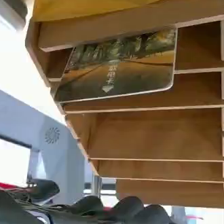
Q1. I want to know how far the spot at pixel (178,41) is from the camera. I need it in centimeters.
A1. Close to 16.5 centimeters.

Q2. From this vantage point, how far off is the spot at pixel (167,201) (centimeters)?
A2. The camera is 25.2 centimeters from the spot at pixel (167,201).

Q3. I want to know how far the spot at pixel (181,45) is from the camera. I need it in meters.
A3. Looks like 0.163 meters.

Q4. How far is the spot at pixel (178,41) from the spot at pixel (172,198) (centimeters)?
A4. It comes to 14.2 centimeters.

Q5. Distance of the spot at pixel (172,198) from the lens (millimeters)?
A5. That's 251 millimeters.

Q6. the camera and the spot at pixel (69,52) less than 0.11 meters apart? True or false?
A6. false

